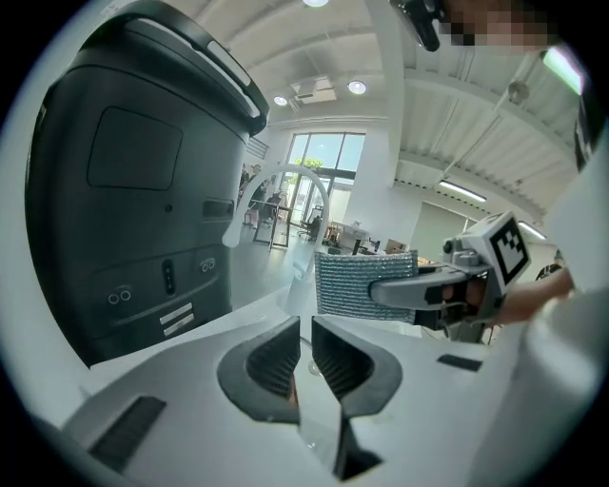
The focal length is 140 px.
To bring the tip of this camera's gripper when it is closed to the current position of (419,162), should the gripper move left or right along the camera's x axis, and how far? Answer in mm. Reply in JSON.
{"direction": "right", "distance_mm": 2405}

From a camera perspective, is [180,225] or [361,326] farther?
[180,225]

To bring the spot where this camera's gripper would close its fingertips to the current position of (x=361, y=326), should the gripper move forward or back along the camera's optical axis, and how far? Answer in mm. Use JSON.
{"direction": "back", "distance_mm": 29}

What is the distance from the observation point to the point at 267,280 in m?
1.767

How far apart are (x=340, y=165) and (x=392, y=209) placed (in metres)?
2.526

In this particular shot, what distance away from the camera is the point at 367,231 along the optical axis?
14.689 feet

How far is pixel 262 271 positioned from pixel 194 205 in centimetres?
174.3

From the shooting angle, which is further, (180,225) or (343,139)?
(343,139)

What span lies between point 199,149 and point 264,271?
72.68 inches

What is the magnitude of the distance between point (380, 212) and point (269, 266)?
3.952 m

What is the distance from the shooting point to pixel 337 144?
191.84 inches

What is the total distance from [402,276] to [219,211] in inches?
16.81

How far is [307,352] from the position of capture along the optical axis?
269mm

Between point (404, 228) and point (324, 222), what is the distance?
190.26 inches

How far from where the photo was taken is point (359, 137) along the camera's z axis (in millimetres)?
4436

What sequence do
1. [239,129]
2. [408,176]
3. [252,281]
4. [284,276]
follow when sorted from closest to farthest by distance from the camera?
[239,129], [252,281], [284,276], [408,176]

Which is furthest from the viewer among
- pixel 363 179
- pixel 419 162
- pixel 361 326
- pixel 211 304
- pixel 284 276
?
pixel 363 179

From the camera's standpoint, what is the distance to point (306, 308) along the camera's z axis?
41.1 centimetres

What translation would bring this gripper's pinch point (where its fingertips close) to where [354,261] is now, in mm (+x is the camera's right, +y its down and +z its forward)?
(49, -32, 55)

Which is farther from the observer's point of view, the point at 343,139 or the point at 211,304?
the point at 343,139

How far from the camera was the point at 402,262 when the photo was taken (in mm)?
140

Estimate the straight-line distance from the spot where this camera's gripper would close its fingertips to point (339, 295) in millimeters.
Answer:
72

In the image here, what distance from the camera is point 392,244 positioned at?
13.268 ft

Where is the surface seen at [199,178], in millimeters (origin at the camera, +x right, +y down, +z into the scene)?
(-238, -144, 255)

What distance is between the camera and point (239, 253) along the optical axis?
219.9cm

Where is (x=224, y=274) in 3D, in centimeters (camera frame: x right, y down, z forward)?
(-28.0, 10.7, 43.8)

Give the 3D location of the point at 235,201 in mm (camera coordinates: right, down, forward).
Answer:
(-227, -134, 417)
